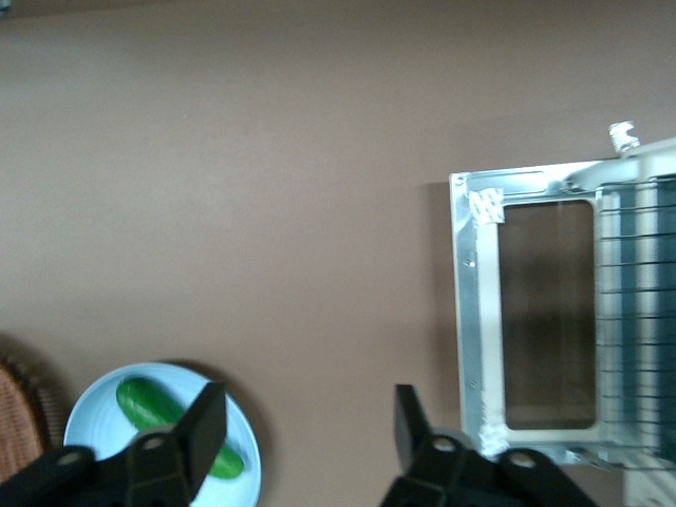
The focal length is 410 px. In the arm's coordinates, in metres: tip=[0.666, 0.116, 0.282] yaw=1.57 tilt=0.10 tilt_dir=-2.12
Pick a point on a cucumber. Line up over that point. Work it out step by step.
Cucumber: pixel (144, 401)
Going straight down, the gripper lands at: (358, 283)
Error right in the image ~ -0.229 m
Error up in the image ~ -0.121 m
Image right, in the arm's axes = (cos(yaw), sin(yaw)) = (cos(1.57), sin(1.57)) = (0.001, 1.000)
Image up, in the arm's axes = (-sin(yaw), cos(yaw)) = (-1.000, 0.001)
Move = error right * image right + error up * image up = -0.229 * (0.001, 1.000) + (-0.121) * (-1.000, 0.001) = (0.121, -0.229) m
Goal = tip + move = (0.666, 0.116) + (0.121, -0.229) = (0.787, -0.113) m
Length of the move = sqrt(0.121**2 + (-0.229)**2) = 0.259 m
Already lined up (within 0.02 m)? 0.259 >= 0.02, so no
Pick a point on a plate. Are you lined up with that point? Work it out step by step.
Plate: pixel (99, 427)
Going straight down, the gripper lands at: (358, 283)
Error right in the image ~ -0.300 m
Error up in the image ~ -0.163 m
Image right, in the arm's axes = (cos(yaw), sin(yaw)) = (cos(1.57), sin(1.57)) = (0.001, 1.000)
Image up, in the arm's axes = (-sin(yaw), cos(yaw)) = (-1.000, 0.001)
Move = error right * image right + error up * image up = -0.300 * (0.001, 1.000) + (-0.163) * (-1.000, 0.001) = (0.163, -0.300) m
Goal = tip + move = (0.666, 0.116) + (0.163, -0.300) = (0.829, -0.184) m
Length of the move = sqrt(0.163**2 + (-0.300)**2) = 0.341 m
Lined up (within 0.02 m)? 0.341 >= 0.02, so no
